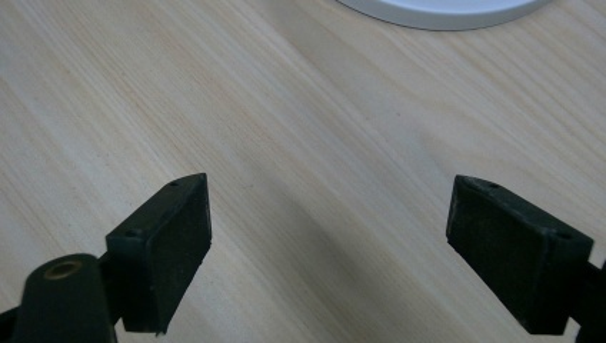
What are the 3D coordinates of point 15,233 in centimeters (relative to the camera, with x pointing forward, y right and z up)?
(14.4, -13.4, -2.9)

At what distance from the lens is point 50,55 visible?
162mm

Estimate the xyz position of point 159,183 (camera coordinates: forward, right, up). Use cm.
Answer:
(14.9, -6.9, -0.5)

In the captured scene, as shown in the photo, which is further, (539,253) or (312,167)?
(312,167)

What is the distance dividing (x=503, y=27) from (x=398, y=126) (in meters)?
0.08

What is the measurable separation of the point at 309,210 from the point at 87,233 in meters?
0.10

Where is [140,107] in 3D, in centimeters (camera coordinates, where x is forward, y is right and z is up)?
(15.7, -8.2, 3.3)

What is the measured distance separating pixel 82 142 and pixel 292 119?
105mm

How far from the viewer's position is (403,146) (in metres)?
0.15

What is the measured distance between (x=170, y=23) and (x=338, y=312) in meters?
0.17

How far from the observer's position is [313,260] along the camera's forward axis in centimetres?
14.3

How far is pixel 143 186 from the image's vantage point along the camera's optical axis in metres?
0.15

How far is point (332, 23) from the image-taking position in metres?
0.17

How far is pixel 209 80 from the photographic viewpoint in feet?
0.53

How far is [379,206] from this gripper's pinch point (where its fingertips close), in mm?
47

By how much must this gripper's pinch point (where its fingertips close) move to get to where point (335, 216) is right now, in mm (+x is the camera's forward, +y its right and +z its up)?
(35, 7, -13)

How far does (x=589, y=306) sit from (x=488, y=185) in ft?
0.11

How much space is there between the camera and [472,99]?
0.16 metres

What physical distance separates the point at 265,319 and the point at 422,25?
0.548 feet

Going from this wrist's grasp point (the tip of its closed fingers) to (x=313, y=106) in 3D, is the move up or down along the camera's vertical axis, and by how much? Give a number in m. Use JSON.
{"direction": "up", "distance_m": 0.042}

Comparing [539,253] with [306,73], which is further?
[306,73]

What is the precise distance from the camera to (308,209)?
148mm

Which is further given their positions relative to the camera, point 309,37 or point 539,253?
point 309,37

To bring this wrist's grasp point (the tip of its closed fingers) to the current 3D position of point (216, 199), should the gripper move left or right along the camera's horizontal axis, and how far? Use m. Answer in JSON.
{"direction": "left", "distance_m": 0.050}

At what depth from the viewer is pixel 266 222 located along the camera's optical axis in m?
0.15
